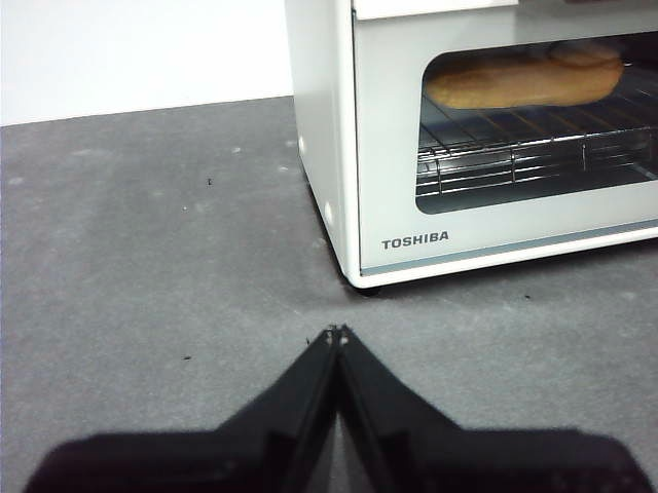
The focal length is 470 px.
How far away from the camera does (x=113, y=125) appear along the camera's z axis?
0.633 metres

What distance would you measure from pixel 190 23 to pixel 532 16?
539 millimetres

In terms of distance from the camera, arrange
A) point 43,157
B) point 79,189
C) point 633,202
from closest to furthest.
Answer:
point 633,202 → point 79,189 → point 43,157

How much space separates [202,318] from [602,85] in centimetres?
28.6

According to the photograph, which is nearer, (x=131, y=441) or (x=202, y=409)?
(x=131, y=441)

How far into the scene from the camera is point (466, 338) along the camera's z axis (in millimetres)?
278

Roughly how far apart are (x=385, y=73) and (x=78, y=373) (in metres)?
0.238

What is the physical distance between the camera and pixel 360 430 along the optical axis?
88 millimetres

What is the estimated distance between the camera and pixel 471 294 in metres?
0.310

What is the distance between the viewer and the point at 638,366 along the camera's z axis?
0.833ft

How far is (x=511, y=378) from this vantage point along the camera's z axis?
9.94 inches

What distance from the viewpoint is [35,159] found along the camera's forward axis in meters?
0.545

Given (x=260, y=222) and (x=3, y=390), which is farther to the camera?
(x=260, y=222)

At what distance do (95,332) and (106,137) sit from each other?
1.244 ft

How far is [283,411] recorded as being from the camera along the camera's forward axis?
8.4cm

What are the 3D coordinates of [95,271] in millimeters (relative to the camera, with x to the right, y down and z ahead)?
(-182, 19, 355)

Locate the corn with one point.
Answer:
(524, 79)

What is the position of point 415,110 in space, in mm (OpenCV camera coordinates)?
(39, -68, 232)
